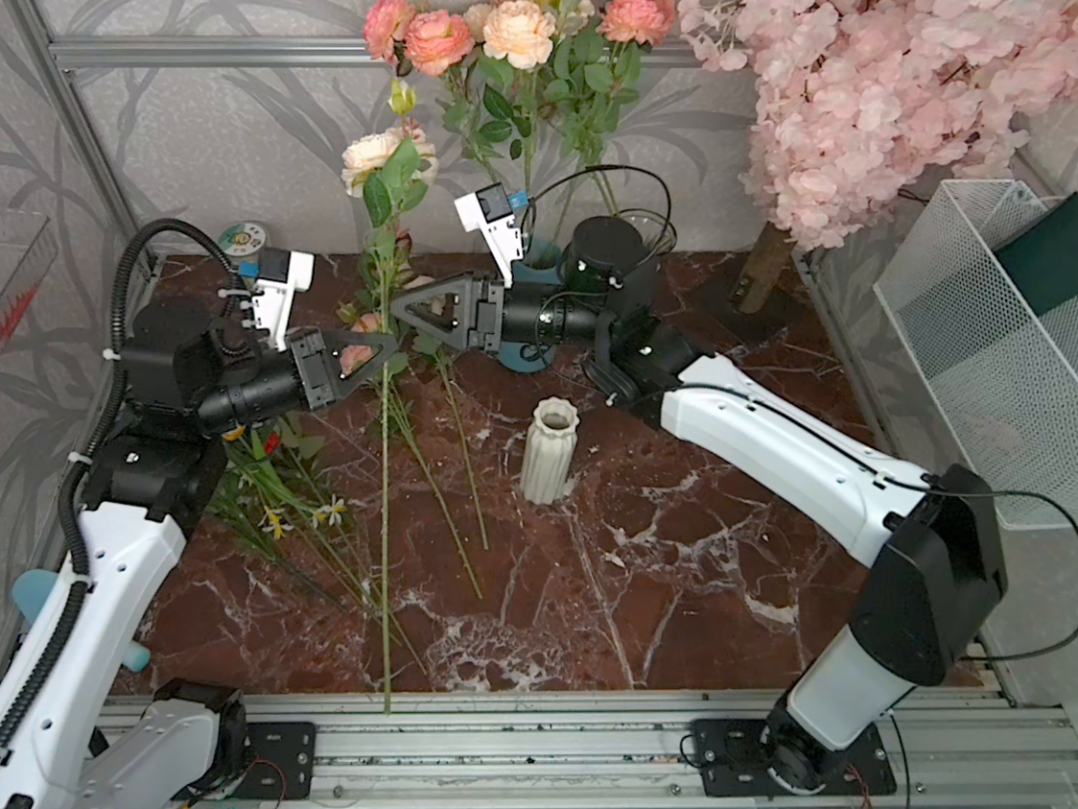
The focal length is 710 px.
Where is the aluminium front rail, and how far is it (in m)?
(502, 760), 0.765 m
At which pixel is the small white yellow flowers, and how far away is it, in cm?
(269, 524), 85.3 cm
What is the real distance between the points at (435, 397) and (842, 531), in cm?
64.0
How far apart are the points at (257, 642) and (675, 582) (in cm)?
51.2
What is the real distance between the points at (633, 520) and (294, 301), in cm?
56.5
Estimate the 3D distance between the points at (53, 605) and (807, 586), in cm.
82.7
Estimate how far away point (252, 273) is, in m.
0.611
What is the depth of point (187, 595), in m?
0.872
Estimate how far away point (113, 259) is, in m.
1.191
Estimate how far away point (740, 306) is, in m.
1.140
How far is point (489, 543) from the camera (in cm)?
90.4
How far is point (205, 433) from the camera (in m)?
0.550
